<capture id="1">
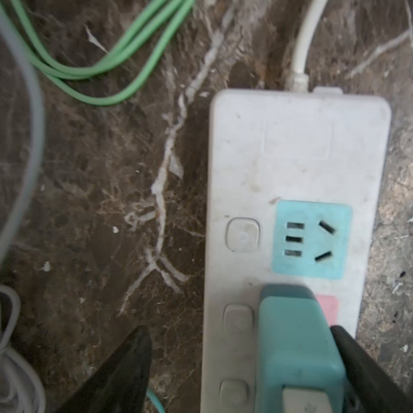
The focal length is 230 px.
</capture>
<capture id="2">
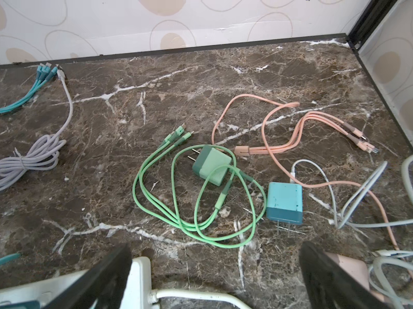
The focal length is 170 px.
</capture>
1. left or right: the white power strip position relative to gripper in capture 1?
right
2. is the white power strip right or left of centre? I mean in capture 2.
left
